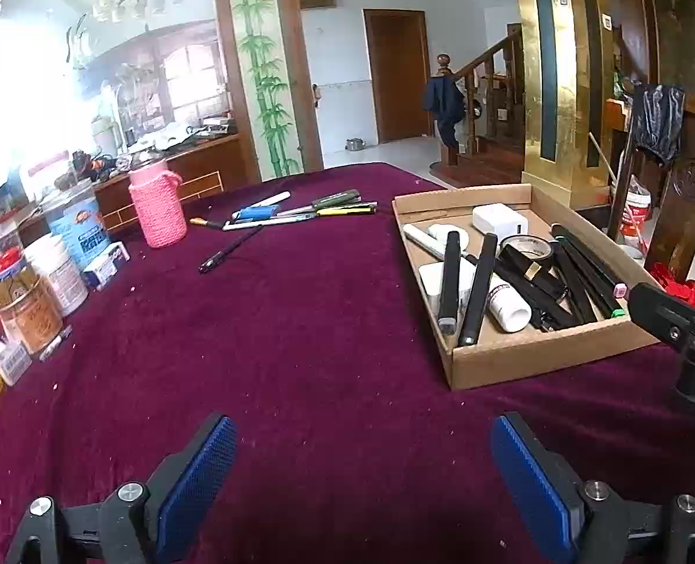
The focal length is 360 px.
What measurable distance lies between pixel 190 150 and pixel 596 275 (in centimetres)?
125.5

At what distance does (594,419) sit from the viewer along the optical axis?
182 mm

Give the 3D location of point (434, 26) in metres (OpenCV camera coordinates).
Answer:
(1.214, -3.817, 4.240)

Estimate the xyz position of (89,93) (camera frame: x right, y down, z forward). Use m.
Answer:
(-1.018, -0.775, 1.011)

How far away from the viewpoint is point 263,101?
1291mm

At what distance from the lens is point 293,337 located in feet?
1.013

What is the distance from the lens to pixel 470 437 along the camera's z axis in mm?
198

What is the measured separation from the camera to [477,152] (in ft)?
10.348

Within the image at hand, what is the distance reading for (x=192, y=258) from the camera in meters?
0.491

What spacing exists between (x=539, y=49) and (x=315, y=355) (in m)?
2.237

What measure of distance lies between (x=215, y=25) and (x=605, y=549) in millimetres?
1567

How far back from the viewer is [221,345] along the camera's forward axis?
1.023 feet

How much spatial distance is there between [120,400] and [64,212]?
37.4cm

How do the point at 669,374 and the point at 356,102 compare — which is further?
the point at 356,102

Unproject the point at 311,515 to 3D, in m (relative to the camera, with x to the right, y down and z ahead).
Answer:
(-0.021, 0.128, 0.169)

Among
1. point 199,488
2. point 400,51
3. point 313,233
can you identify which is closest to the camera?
point 199,488

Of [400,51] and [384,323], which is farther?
[400,51]

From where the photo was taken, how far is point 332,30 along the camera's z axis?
392.3 cm

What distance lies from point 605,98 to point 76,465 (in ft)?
8.346

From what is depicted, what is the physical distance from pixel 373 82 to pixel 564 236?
491.2cm

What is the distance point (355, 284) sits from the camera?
37.1 centimetres

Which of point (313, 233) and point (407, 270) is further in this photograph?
point (313, 233)

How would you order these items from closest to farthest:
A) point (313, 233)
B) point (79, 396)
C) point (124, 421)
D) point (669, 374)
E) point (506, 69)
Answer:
point (669, 374)
point (124, 421)
point (79, 396)
point (313, 233)
point (506, 69)
